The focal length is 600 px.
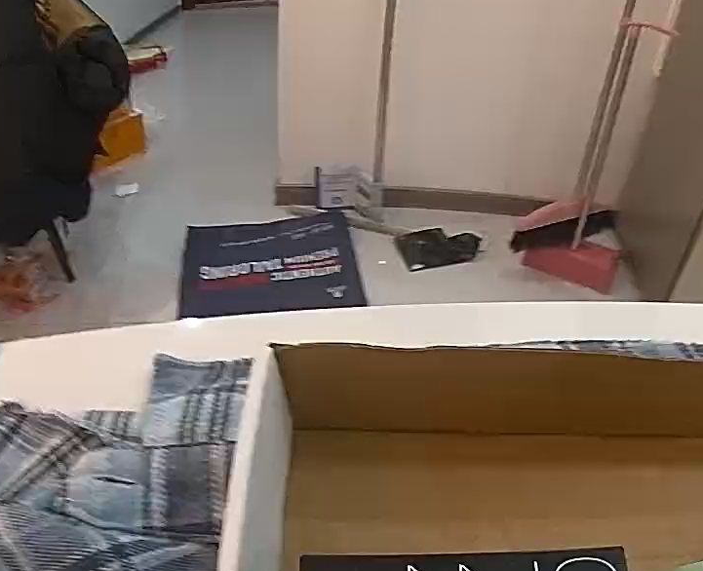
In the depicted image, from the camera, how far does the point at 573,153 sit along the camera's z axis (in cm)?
150.5

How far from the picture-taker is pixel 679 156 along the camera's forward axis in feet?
3.97

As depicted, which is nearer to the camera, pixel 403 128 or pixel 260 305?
pixel 260 305

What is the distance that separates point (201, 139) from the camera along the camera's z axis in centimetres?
206.9

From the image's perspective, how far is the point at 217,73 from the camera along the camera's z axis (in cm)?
262.7

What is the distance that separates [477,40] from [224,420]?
4.456 ft

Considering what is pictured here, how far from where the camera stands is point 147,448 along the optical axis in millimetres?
185

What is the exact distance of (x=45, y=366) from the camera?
229 millimetres

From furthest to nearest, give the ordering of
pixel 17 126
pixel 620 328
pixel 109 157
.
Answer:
1. pixel 109 157
2. pixel 17 126
3. pixel 620 328

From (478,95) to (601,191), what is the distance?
439mm

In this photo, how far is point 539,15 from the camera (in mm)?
1285

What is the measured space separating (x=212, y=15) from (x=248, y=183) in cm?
240.5

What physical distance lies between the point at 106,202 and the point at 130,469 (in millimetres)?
1778

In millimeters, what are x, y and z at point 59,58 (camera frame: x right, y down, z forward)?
(-591, -478, 1042)

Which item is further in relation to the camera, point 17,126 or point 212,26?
point 212,26

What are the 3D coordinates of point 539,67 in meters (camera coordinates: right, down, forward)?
(0.429, -0.558, 1.369)

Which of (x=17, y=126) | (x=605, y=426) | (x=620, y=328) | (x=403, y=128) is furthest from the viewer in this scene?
(x=403, y=128)

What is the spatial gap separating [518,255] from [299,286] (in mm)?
553

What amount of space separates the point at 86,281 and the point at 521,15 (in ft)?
4.05

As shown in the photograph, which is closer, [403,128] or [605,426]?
[605,426]

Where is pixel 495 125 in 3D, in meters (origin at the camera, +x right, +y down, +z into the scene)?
(0.351, -0.425, 1.487)

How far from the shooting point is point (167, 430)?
0.19 meters

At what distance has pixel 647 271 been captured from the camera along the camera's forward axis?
135.3cm
